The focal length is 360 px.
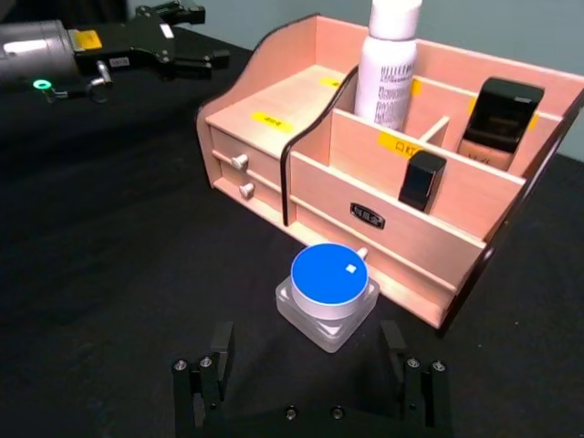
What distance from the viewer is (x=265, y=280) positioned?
1.025ft

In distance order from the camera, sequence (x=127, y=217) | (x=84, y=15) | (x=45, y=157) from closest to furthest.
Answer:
(x=127, y=217)
(x=45, y=157)
(x=84, y=15)

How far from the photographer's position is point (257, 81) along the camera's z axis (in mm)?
381

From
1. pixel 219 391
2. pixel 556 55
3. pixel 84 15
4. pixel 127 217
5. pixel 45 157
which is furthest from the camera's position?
pixel 84 15

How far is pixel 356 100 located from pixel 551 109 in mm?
162

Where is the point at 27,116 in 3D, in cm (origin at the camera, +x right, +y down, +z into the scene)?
(-39.3, -15.5, 53.5)

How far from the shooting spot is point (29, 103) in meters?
0.563

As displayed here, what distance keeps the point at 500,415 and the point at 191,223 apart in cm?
29.9

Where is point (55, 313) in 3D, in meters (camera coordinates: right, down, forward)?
(-0.194, 0.078, 0.295)

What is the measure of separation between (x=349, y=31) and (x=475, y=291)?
29.2 cm

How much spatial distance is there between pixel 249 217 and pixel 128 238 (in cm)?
12.1

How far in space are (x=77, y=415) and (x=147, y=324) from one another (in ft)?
0.240

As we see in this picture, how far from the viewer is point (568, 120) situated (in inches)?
9.15

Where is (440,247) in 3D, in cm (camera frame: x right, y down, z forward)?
(10.1, 1.9, 24.0)

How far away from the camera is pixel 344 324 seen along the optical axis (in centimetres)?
24.6

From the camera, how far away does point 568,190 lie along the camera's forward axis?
38.5cm

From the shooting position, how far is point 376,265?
0.308 metres

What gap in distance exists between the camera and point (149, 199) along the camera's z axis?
393mm

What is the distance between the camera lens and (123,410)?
9.48 inches

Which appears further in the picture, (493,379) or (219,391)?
(493,379)

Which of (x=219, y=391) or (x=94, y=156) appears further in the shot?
(x=94, y=156)

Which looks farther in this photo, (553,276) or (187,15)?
(187,15)

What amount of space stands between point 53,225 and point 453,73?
42.5 centimetres
